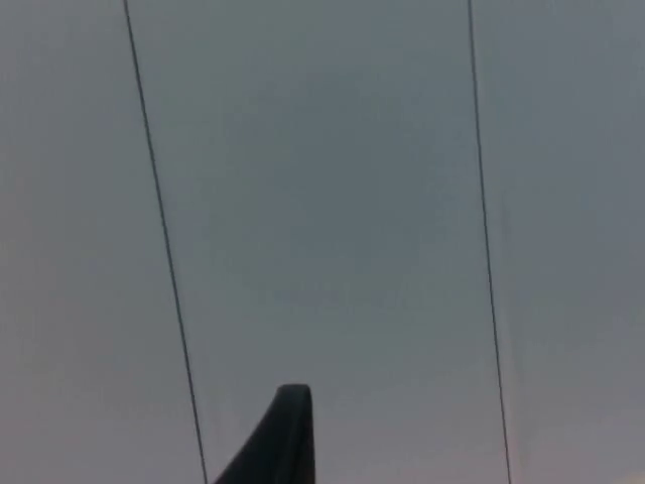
(1) How far from the grey wall located at (x=323, y=201) is the point at (x=119, y=436)?
(1) 197 mm
(2) 685 mm
(3) 367 mm
Solution: 3
(2) Is the grey wall located at (x=323, y=201) in excess of 1000 mm from the lens?
(1) No
(2) Yes
Solution: 1
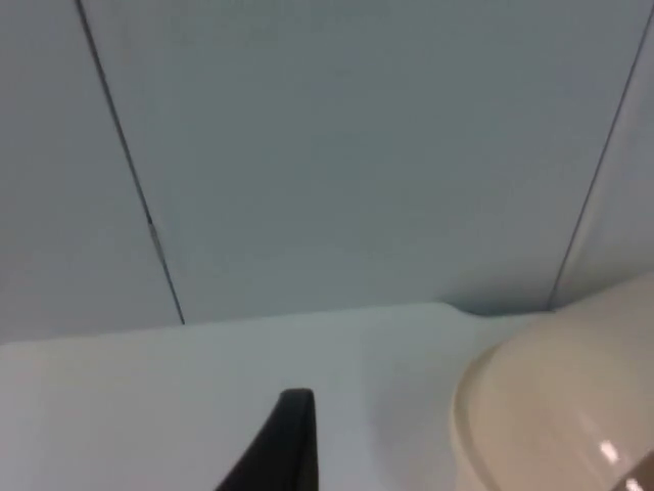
(3) How far from the box located at (x=572, y=410) is the point at (x=75, y=328)?
(1) 701 mm
(2) 496 mm
Solution: 2
(4) Is the box located at (x=572, y=410) in excess of 650 mm from the lens?
(1) No
(2) Yes
Solution: 1
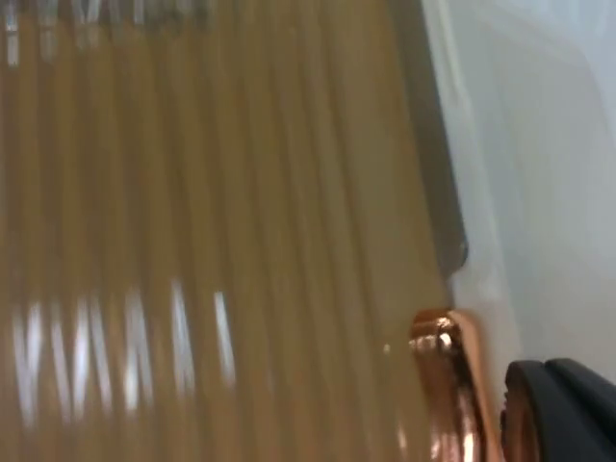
(5) Is the point at (x=535, y=387) in excess of 50 mm from the lens?
(1) Yes
(2) No
Solution: 1
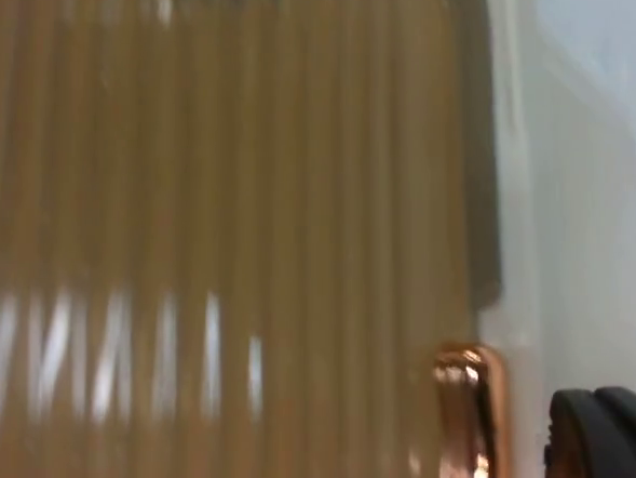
(6) Is the point at (x=626, y=75) in excess of 600 mm from the lens?
(1) No
(2) Yes
Solution: 1
